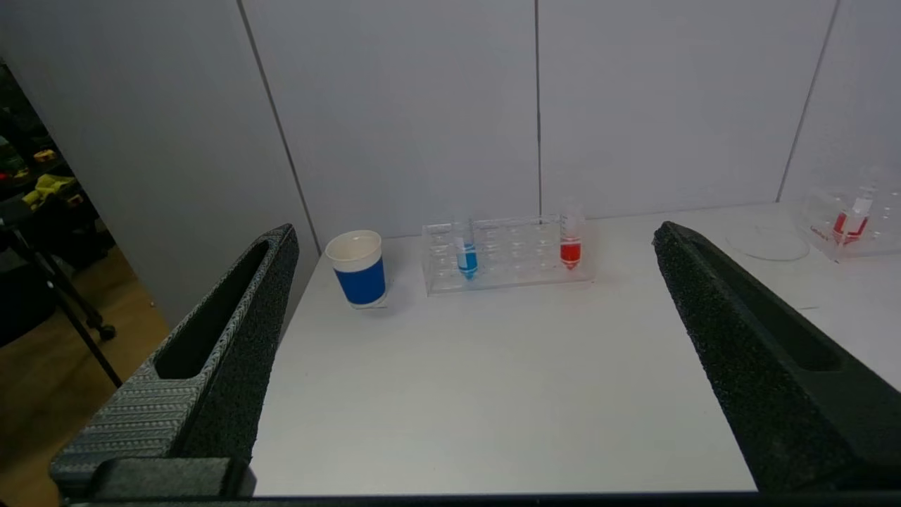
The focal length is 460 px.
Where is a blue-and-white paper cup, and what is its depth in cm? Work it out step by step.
Position in the image: (359, 270)
Endpoints: (351, 231), (359, 307)
Size in the image = sqrt((359 - 351)**2 + (307 - 231)**2) = 76 px
Actual size ~ 11.1 cm
Depth = focal length * actual size / size in the image = 460 * 11.1 / 76 = 67.2 cm
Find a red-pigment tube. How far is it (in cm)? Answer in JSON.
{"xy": [571, 251], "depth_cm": 63.1}
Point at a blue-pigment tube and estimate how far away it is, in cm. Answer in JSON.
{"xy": [466, 259], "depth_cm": 66.3}
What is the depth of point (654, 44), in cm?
64.3
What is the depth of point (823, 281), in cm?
59.4
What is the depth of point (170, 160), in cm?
79.8
